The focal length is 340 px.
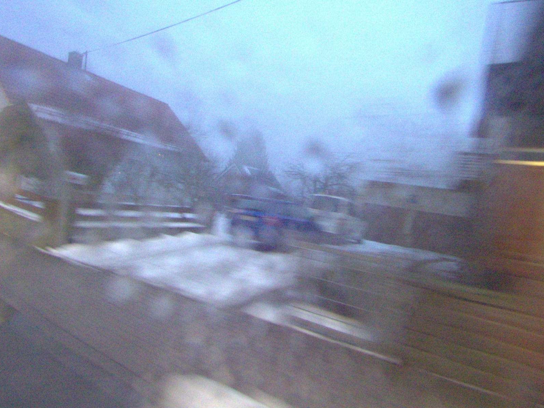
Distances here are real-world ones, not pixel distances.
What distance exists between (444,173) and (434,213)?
0.44 m

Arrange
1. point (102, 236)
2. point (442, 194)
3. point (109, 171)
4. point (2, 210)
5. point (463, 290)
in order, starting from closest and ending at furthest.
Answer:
point (463, 290)
point (442, 194)
point (102, 236)
point (2, 210)
point (109, 171)

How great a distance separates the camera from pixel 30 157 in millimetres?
9380

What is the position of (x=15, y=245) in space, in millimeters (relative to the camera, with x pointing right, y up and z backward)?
(-5098, -810, -6785)

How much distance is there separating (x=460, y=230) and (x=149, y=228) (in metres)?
6.99

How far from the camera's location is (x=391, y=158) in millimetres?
3771

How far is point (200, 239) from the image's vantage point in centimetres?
969

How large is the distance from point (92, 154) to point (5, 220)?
5.47 m

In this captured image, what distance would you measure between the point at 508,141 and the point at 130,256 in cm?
661

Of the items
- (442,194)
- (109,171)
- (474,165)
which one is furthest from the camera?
(109,171)

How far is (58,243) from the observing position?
21.0 feet

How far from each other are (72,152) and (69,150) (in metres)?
0.29

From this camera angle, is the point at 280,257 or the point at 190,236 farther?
the point at 190,236

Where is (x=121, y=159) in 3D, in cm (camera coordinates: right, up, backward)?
(-574, 161, -1300)

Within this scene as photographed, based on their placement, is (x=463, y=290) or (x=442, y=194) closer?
(x=463, y=290)

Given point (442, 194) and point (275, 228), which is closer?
point (442, 194)

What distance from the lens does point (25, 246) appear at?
6826 millimetres

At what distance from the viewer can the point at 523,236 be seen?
3.00 m

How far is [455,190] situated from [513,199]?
0.50 metres

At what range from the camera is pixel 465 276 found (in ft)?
11.3

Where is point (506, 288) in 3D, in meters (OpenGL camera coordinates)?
(4.94, -1.71, -6.90)

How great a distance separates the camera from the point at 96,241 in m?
7.17

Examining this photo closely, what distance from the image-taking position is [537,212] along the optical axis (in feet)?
9.73
